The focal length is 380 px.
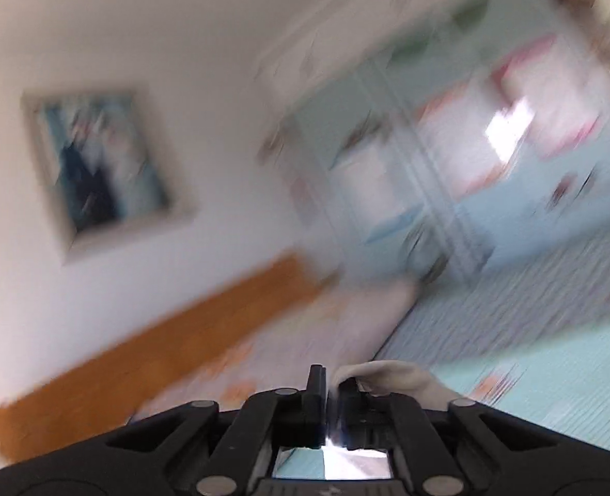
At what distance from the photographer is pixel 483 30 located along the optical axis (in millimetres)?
1951

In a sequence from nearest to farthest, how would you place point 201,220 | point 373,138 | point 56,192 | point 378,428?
point 378,428 < point 56,192 < point 201,220 < point 373,138

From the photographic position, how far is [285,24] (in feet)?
8.579

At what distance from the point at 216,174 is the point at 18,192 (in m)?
1.160

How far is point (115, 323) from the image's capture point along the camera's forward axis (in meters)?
1.484

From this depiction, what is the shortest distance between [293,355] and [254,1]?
88.13 inches

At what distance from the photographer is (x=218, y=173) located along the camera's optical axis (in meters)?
2.227

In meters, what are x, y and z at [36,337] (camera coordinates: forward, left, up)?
(1.216, 1.064, -0.320)

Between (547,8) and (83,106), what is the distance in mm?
2697

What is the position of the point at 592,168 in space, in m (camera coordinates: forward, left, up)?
(1.806, -1.704, 0.527)

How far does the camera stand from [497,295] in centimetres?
127.1

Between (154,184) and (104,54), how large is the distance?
0.928m

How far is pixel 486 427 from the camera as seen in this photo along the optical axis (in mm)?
69

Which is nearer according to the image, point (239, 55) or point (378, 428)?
point (378, 428)

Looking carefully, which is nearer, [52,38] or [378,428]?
[378,428]

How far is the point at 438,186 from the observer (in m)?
2.434

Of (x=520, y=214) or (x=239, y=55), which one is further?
(x=239, y=55)

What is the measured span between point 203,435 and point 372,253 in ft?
9.199

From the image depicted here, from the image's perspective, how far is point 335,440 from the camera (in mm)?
94

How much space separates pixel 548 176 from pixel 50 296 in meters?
2.686

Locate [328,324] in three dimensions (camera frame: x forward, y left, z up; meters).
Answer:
(1.449, -0.089, -0.290)

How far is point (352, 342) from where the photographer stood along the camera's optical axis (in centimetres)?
137.9

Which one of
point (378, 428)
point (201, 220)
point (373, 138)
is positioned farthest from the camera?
point (373, 138)
